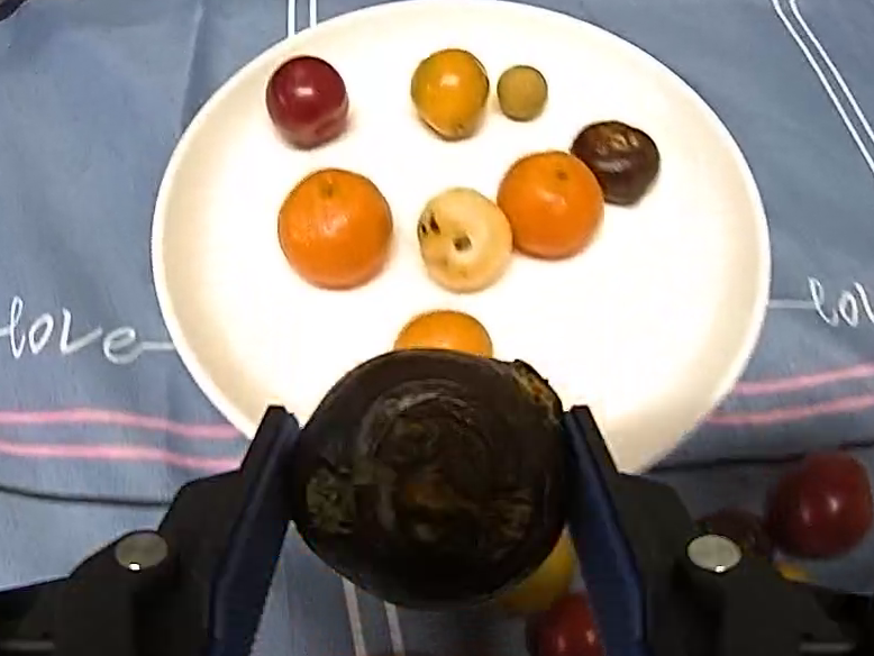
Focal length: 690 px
**Question:** Suppose the image is cut down the middle and the two halves trade places. Would the dark brown round fruit at (627,162) then sit in the right-hand half? Return JSON.
**Answer:** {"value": "no"}

**Question:** Taking x as the pixel column, increasing rightward, which object would argmax over x return: the red fruit at (309,101) or the dark brown round fruit at (627,162)? Return JSON.
**Answer:** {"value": "the dark brown round fruit"}

**Question:** Suppose the image were accidentally flipped top-to-bottom. On which side of centre would the white plate at (646,325) then be, left or right? Return JSON.
**Answer:** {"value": "right"}

**Question:** To set a sponge in the same half of the image as the part of the white plate at (646,325), should the robot put it in the right or left half? Return JSON.
**Answer:** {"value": "right"}

